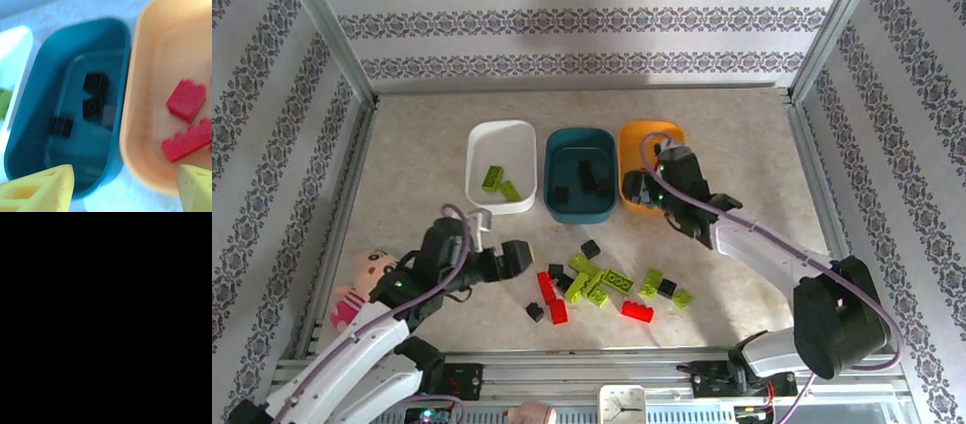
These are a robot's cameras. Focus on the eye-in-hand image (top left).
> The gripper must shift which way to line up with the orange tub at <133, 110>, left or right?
right
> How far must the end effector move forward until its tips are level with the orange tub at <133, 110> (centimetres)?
11.0
